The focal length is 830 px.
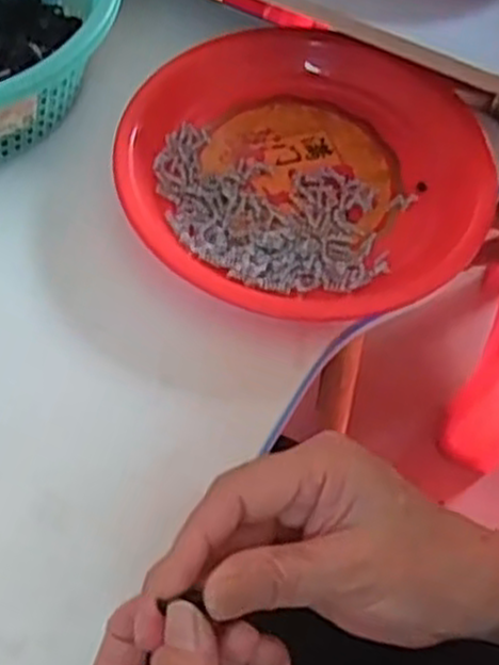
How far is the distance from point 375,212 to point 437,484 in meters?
0.739

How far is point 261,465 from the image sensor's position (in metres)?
0.298

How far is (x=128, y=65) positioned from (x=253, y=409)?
0.287 meters

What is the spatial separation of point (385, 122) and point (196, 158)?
0.437 feet

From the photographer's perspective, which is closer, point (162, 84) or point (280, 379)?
point (280, 379)

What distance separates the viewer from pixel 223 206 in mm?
525

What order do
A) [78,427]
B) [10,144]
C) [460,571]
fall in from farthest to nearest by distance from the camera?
[10,144], [78,427], [460,571]

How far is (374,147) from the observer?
56.7 cm

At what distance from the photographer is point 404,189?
54.8 cm

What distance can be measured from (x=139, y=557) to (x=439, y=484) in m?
0.838

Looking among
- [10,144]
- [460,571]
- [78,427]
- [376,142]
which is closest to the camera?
[460,571]

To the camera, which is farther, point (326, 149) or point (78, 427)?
point (326, 149)

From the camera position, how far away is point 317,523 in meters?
0.297

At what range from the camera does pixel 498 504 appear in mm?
1195

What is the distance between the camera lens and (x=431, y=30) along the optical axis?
513mm

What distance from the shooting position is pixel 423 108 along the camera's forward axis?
1.884 feet

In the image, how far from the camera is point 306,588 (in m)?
0.284

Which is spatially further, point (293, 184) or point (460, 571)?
point (293, 184)

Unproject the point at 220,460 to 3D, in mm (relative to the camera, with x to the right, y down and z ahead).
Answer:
(-16, 68, 446)

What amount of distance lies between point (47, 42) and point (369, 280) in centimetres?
27.8

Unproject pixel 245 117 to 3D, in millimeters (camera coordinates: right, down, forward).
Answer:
(-3, -146, 568)

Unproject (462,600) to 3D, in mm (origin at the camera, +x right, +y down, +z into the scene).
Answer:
(73, 92, 299)
